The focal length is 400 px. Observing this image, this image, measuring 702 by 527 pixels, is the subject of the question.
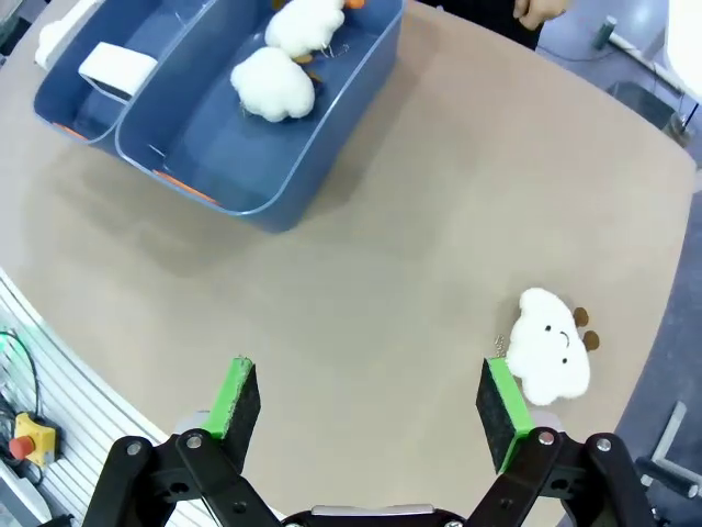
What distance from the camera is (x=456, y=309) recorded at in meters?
0.368

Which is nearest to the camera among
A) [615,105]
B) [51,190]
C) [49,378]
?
[615,105]

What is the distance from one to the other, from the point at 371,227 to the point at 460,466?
25.0cm

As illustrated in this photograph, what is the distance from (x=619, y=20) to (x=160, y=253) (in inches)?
81.92

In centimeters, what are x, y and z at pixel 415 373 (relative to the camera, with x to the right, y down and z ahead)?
(6.0, 9.6, 36.2)

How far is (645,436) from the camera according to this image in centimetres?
104.5

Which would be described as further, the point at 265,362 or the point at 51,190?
the point at 51,190

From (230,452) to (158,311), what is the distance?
343 millimetres

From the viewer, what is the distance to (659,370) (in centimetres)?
107.4

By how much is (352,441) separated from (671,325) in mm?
1371

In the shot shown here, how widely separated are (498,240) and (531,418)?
299mm

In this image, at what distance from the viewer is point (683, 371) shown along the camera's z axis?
41.74 inches

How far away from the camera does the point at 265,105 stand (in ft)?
1.186

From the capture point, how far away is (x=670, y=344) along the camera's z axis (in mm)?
1084

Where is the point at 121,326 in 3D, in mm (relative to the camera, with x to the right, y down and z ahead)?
(-262, 63, 398)

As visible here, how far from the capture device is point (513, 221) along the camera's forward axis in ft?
1.230

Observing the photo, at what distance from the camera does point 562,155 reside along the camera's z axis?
38.0cm

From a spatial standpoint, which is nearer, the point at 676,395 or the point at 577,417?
the point at 577,417

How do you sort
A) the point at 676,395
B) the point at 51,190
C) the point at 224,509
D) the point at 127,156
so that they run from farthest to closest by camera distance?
the point at 676,395, the point at 51,190, the point at 127,156, the point at 224,509

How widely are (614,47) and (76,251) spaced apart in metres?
1.985

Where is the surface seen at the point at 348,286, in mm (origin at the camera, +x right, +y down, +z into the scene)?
(-3, 14, 380)

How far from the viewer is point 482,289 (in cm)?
36.8

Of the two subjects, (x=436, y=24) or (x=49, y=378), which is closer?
(x=436, y=24)
